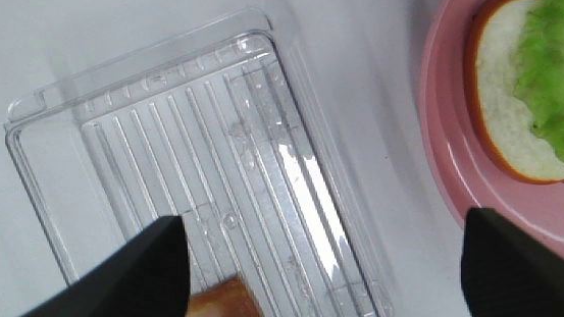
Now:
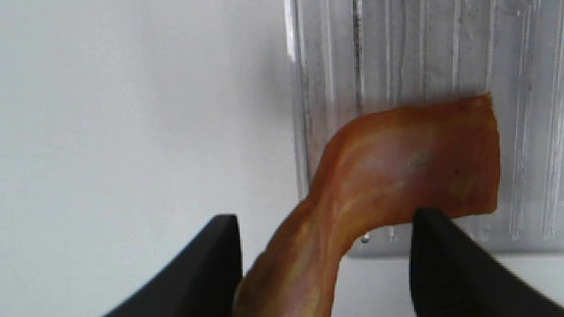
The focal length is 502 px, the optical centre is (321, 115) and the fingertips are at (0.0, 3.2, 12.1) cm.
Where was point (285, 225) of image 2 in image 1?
out of view
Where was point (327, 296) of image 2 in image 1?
out of view
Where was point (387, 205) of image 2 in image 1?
out of view
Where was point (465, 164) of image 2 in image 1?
out of view
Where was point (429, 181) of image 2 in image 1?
out of view
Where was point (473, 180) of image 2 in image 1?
out of view
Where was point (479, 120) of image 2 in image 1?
[236, 293]
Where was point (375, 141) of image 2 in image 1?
out of view
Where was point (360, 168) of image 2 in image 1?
out of view
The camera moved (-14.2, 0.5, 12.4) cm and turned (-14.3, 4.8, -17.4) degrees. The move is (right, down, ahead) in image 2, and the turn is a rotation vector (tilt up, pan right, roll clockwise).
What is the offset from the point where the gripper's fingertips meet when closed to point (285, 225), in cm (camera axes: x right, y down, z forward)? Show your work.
Same point in image 1: out of view, so can't triangulate
Depth: about 12.0 cm
Right of the camera = (x - centre x) * depth / focal length = (285 - 321) * 12.0 / 502 = -0.9 cm
Down from the camera = (y - centre y) * depth / focal length = (225 - 115) * 12.0 / 502 = 2.6 cm
Offset = (right, down, depth) - fingertips = (-0.9, 2.6, 12.0) - (0.0, 3.2, 12.1) = (-0.9, -0.6, -0.1) cm
Between the fingers? yes
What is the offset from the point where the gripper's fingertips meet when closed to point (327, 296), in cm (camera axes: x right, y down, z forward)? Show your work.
Same point in image 1: out of view, so can't triangulate
Depth: about 14.1 cm
Right of the camera = (x - centre x) * depth / focal length = (327 - 321) * 14.1 / 502 = 0.2 cm
Down from the camera = (y - centre y) * depth / focal length = (296 - 115) * 14.1 / 502 = 5.1 cm
Offset = (right, down, depth) - fingertips = (0.2, 5.1, 14.1) - (0.0, 3.2, 12.1) = (0.2, 1.9, 2.0) cm
Between the fingers? no
